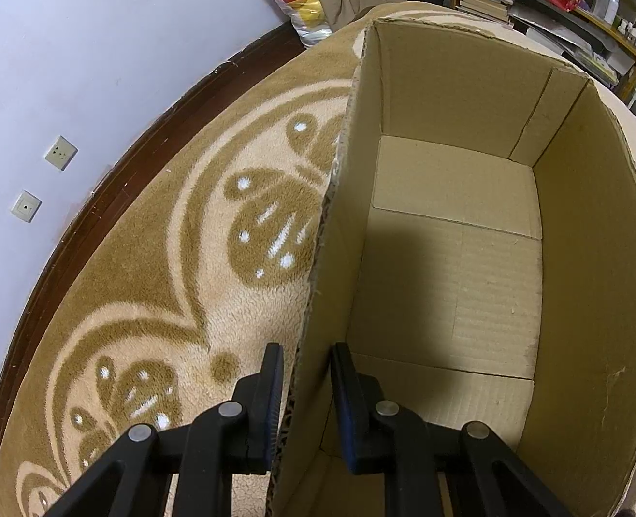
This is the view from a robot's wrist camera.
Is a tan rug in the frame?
Yes
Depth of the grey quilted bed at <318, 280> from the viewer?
No grey quilted bed in view, so I can't say.
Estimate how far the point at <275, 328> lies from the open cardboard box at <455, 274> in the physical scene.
roughly 12.6 cm
